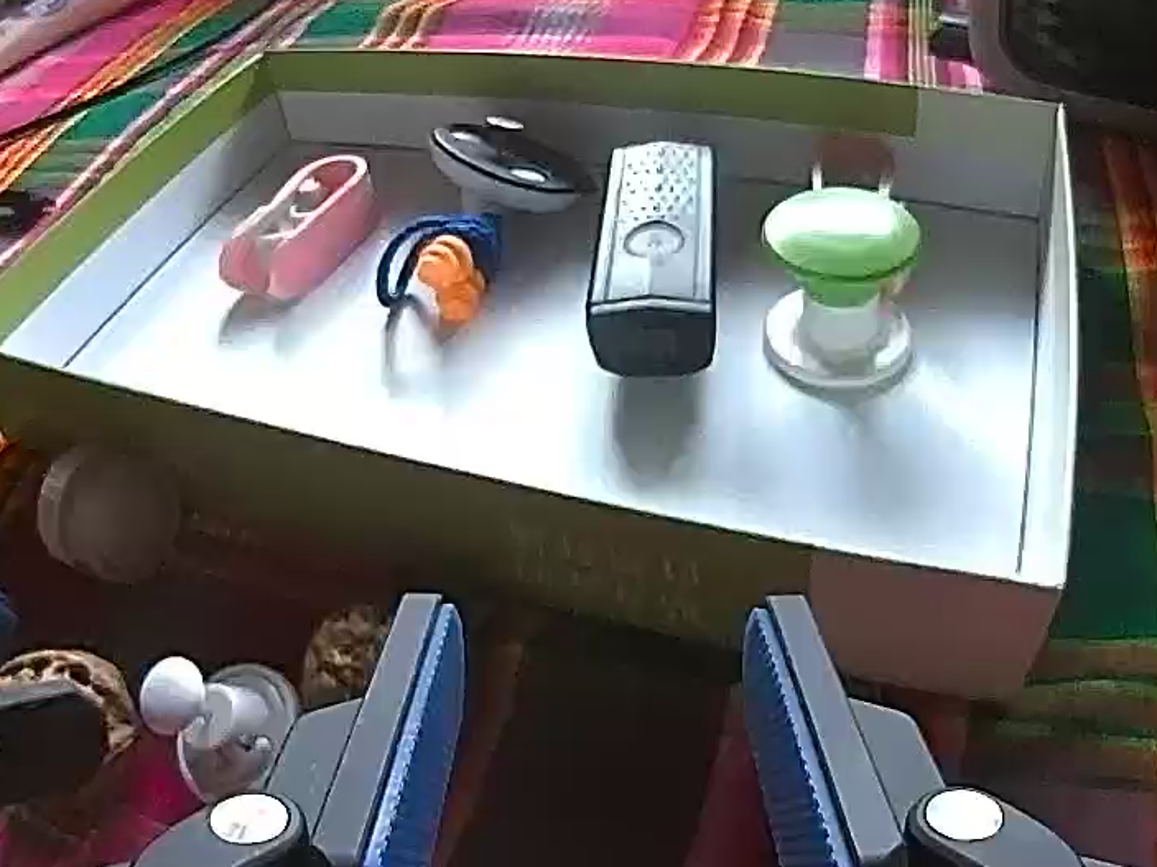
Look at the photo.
[request] For someone standing across from the camera and looking straight back at it, is the pink clip near 285,250 to the right or left of the black remote near 650,310?
[reply] Right
[request] If the pink clip near 285,250 is nudged a bit to the left in the camera view, does the horizontal gap between it and the black remote near 650,310 shrink?
[reply] No
